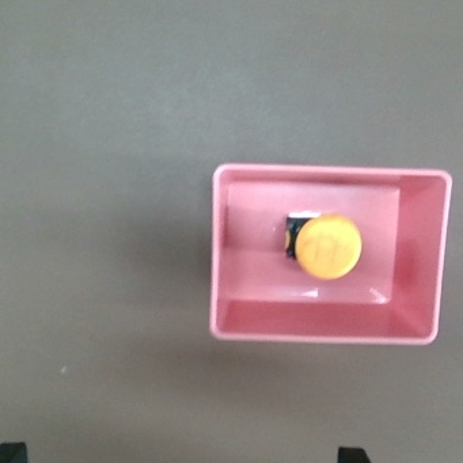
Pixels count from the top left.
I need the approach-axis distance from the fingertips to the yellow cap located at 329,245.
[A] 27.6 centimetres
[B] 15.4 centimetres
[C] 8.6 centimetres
B
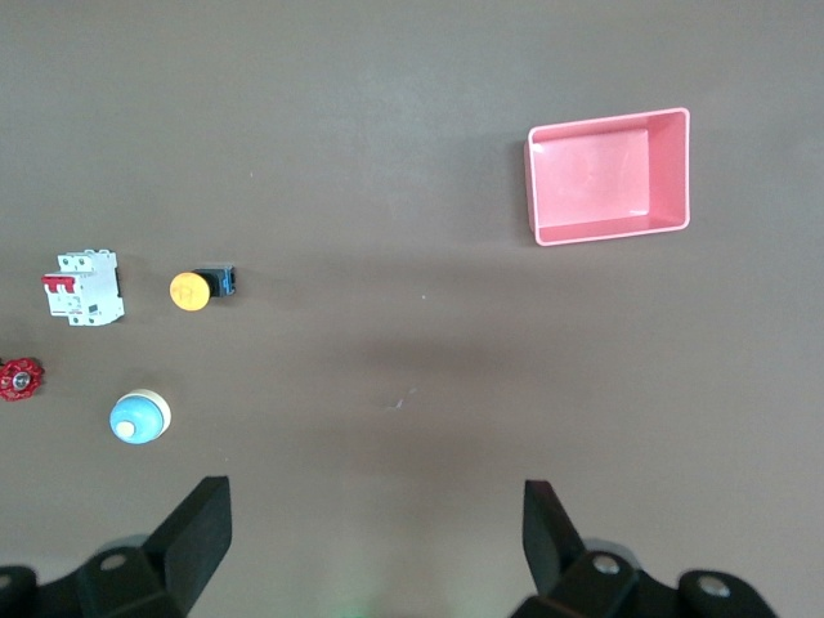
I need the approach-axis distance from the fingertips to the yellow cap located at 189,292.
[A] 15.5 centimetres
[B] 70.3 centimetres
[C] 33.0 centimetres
C
